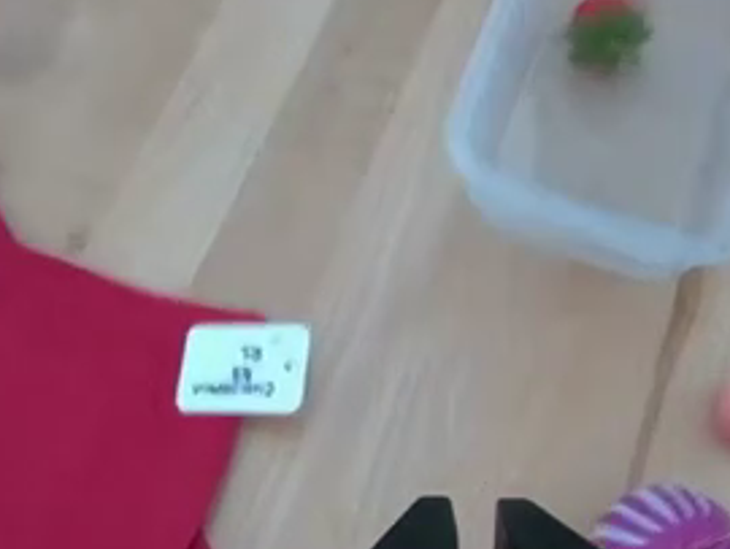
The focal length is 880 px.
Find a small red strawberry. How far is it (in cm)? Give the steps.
Position in the image: (606, 22)
Opposite edges: (569, 29), (650, 29)
Size in pixels = 650 - 569 = 81 px
Actual size ≈ 3.6 cm
Depth = focal length × actual size / size in pixels = 880 × 3.6 / 81 = 39.1 cm
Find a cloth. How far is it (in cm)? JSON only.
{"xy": [6, 474], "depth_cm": 30.9}
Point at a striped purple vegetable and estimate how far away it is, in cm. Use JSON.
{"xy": [669, 531], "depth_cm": 28.4}
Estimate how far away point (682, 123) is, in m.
0.39
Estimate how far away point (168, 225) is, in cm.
35.7
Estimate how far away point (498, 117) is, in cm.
38.5
